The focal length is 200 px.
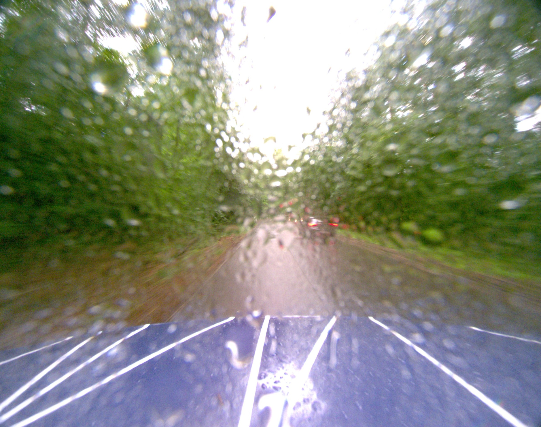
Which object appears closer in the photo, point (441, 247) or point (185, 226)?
point (441, 247)

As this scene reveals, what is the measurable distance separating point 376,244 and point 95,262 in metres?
11.9

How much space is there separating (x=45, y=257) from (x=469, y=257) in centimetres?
1252

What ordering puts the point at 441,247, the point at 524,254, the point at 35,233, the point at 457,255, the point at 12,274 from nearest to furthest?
the point at 12,274, the point at 35,233, the point at 524,254, the point at 457,255, the point at 441,247

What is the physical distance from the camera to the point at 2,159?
18.4ft

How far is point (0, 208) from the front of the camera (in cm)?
404

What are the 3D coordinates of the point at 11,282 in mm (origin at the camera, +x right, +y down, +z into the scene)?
(-4611, 1224, 3494)

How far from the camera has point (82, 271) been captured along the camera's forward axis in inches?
185

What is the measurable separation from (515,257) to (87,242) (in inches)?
503

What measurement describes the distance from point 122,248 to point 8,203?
8.68ft

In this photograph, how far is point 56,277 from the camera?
4.13 meters

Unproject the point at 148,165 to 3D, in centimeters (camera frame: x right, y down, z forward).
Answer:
(-218, -85, 358)

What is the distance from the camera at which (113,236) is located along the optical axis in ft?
20.6

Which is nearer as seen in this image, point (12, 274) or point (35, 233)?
point (12, 274)

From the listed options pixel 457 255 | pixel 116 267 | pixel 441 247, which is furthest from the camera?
pixel 441 247

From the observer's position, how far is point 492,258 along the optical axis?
23.1ft

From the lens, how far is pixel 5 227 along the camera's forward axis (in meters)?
4.22

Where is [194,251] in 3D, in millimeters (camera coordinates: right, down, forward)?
(-3896, 1964, 10173)

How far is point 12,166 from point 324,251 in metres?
10.9

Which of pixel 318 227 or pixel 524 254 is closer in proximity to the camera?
pixel 524 254

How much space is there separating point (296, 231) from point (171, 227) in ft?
38.6

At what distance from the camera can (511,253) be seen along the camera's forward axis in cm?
717

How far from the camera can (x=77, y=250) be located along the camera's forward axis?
496 cm
